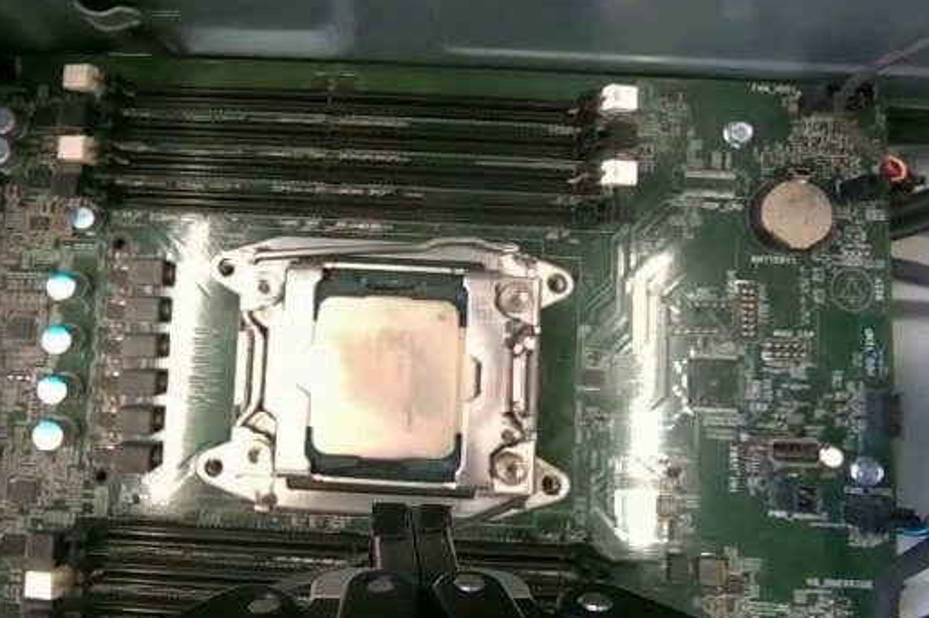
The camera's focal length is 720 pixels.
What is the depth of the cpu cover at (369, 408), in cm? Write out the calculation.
True size ≈ 7.4 cm
Edges: (365, 510), (376, 241)
Apparent size = sqrt((376 - 365)^2 + (510 - 241)^2) = 269 px
Distance = focal length * true size / apparent size = 720 * 7.4 / 269 = 19.8 cm
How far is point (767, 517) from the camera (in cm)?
19.7
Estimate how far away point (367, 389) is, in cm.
19.4
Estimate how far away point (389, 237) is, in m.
0.205
